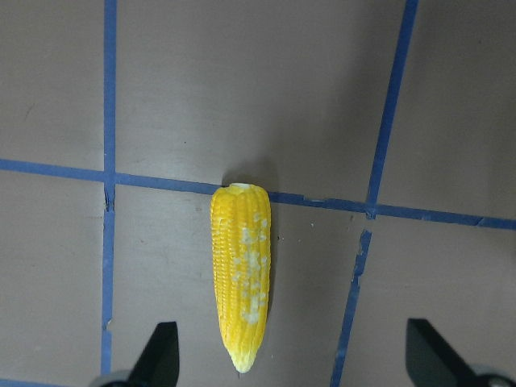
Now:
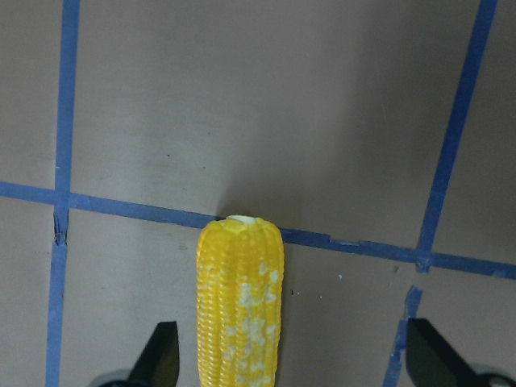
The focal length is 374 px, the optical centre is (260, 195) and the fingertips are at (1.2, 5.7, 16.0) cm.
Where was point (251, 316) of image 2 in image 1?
[250, 250]
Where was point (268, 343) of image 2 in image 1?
[262, 269]
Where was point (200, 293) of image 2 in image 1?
[214, 238]
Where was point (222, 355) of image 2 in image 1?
[231, 278]
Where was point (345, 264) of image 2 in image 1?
[315, 216]
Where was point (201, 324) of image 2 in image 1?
[216, 259]
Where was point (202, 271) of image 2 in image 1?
[215, 222]
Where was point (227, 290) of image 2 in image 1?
[233, 233]
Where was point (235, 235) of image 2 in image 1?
[236, 196]
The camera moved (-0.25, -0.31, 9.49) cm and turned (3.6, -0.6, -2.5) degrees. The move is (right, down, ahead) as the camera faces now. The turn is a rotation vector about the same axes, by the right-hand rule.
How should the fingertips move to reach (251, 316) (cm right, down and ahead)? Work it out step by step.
Same point in image 1: (250, 250)
Lens distortion: small
Without the rotation = (250, 250) rotated by (-3.6, 0.6, 2.5) degrees = (251, 274)
Shift in y = 274 - 316 = -42 px
Pixels from centre = 274 - 195 = 79 px
Depth = (focal length * move down - pixels from centre * move ahead) / shift = (374 * (-0.31) - 79 * 9.49) / (-42) = (-115.94 - 749.71) / (-42) = -865.65 / (-42) = 20.6 cm
Right of the camera = (x - centre x) * depth / focal length = (251 - 260) * 20.6 / 374 = -0.5 cm
Down from the camera = (y - centre y) * depth / focal length = (316 - 195) * 20.6 / 374 = 6.7 cm
From the fingertips = (right, down, depth) - fingertips = (-0.5, 6.7, 20.6) - (1.2, 5.7, 16.0) = (-1.7, 1.0, 4.6) cm
Between the fingers? no
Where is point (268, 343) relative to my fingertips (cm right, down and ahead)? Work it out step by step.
Same point in image 1: (262, 269)
Lens distortion: small
Without the rotation = (262, 269) rotated by (-3.6, 0.6, 2.5) degrees = (262, 294)
Shift in y = 294 - 343 = -49 px
Pixels from centre = 294 - 195 = 99 px
Depth = (focal length * move down - pixels from centre * move ahead) / shift = (374 * (-0.31) - 99 * 9.49) / (-49) = (-115.94 - 939.51) / (-49) = -1055.45 / (-49) = 21.5 cm
Right of the camera = (x - centre x) * depth / focal length = (268 - 260) * 21.5 / 374 = 0.5 cm
Down from the camera = (y - centre y) * depth / focal length = (343 - 195) * 21.5 / 374 = 8.5 cm
From the fingertips = (right, down, depth) - fingertips = (0.5, 8.5, 21.5) - (1.2, 5.7, 16.0) = (-0.7, 2.8, 5.5) cm
Between the fingers? no
